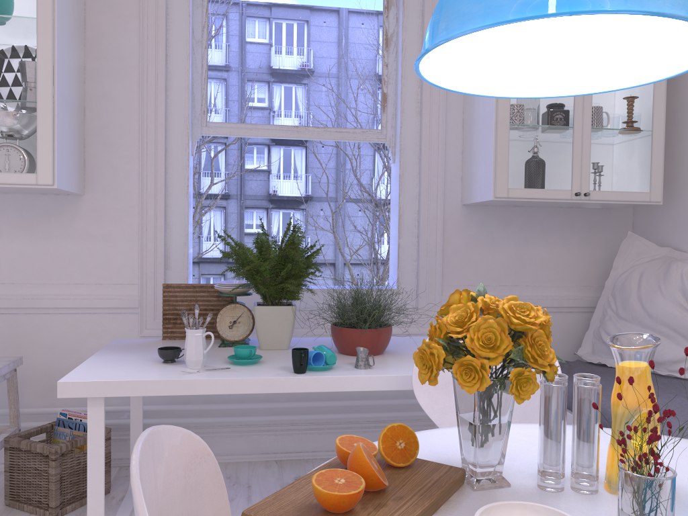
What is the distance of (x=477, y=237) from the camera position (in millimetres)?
3010

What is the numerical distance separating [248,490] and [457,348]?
5.72ft

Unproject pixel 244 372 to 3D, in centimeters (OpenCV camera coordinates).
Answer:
(-32, 37, 192)

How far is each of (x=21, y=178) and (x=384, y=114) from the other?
5.55 feet

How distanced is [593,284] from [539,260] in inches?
12.9

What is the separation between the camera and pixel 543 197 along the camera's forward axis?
2634 millimetres

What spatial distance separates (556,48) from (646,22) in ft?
0.66

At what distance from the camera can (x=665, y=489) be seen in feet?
2.69

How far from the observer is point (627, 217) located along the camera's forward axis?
3.13 metres

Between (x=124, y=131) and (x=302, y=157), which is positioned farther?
(x=302, y=157)

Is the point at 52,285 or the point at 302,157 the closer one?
the point at 52,285

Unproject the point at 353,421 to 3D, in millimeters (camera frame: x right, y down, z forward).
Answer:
(45, 809, 2948)

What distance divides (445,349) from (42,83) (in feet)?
6.63

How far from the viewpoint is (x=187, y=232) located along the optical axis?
2.83 metres

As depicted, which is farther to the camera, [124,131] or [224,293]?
[124,131]

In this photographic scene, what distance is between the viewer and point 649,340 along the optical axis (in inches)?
41.9

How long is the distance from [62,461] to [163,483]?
6.00ft

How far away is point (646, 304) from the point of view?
271cm

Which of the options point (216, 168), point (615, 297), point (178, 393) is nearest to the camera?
point (178, 393)

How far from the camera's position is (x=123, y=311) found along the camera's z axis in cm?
275

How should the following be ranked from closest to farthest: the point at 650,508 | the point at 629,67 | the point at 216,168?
the point at 650,508 < the point at 629,67 < the point at 216,168

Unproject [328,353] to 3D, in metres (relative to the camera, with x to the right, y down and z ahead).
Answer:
(-0.05, 0.32, 1.98)

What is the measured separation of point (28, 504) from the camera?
2261mm
